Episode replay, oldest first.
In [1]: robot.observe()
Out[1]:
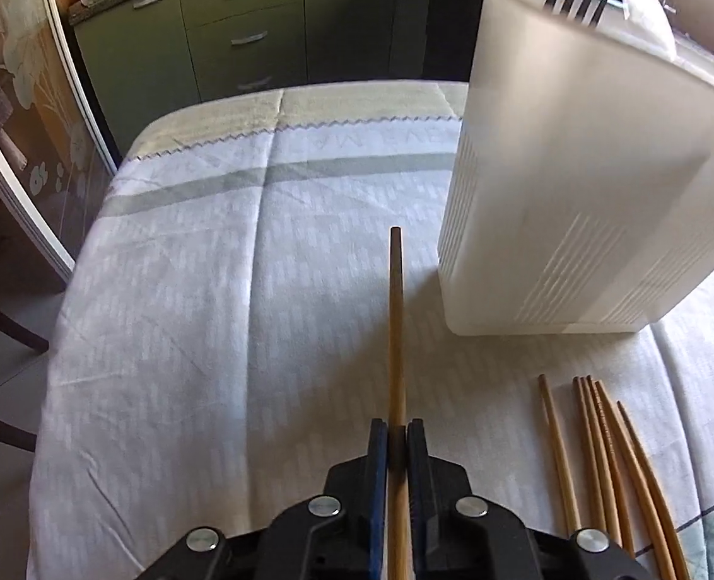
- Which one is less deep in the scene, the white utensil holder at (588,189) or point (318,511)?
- Point (318,511) sits closer.
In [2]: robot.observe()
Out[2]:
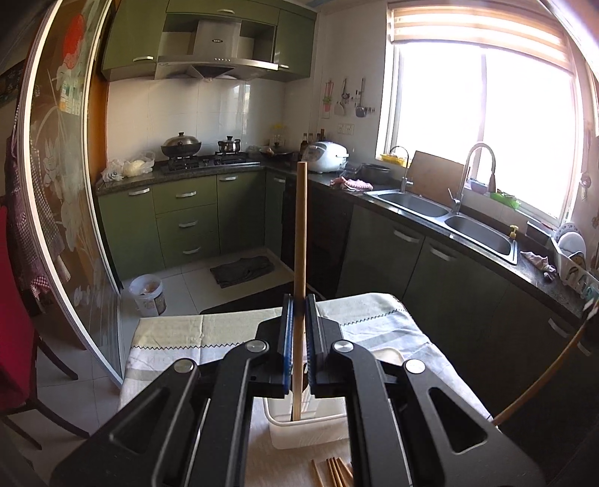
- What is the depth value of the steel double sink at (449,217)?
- 36.8 in, roughly.
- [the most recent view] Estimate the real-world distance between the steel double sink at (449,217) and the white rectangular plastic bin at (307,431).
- Straight line: 43.4 in.
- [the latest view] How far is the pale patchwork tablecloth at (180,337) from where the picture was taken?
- Looks like 14.7 in.
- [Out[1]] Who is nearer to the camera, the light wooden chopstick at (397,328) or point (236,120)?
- That would be the light wooden chopstick at (397,328).
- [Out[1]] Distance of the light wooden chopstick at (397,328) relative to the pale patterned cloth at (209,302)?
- Straight line: 4.6 in.
